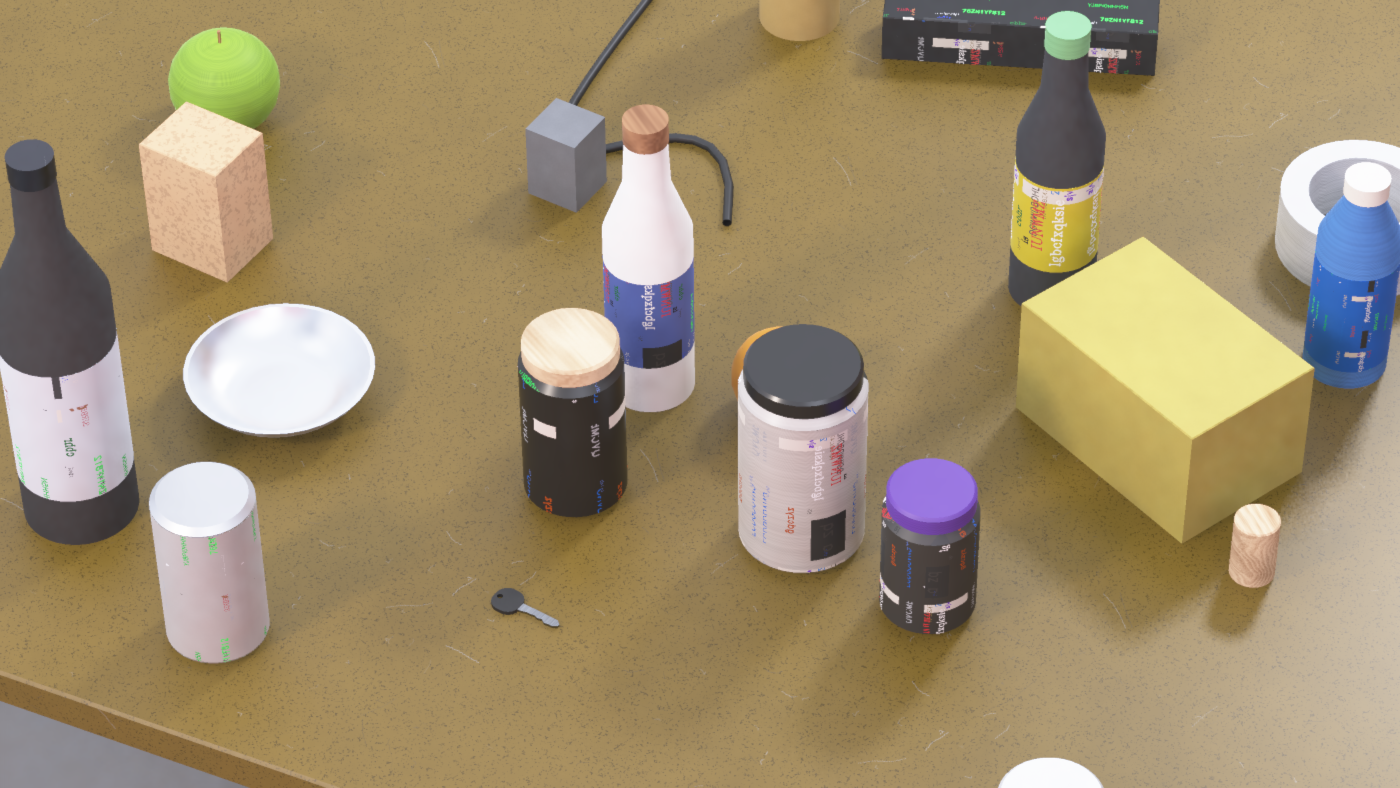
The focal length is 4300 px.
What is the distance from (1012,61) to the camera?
3153 millimetres

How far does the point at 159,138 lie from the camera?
2.953m

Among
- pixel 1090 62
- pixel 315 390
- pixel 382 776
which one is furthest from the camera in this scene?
pixel 1090 62

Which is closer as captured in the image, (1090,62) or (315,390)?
(315,390)

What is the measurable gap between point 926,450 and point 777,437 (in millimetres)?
197

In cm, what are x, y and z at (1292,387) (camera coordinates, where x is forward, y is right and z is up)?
(277.7, 38.3, 0.4)

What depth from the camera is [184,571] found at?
8.756 ft

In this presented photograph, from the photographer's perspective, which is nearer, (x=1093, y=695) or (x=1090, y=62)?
(x=1093, y=695)

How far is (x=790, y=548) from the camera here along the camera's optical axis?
2.761 metres

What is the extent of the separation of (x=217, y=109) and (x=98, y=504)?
1.279 feet

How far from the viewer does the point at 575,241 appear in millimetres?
3021

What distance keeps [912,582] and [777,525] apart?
10.1 centimetres

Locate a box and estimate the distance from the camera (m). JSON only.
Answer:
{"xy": [206, 191], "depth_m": 2.940}

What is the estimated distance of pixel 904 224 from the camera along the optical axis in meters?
3.031

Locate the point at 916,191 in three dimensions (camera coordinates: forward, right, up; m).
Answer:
(3.057, 0.154, 0.144)

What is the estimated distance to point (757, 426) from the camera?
270.2 cm

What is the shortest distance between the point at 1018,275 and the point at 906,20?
27.5cm

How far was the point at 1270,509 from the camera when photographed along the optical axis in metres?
2.753
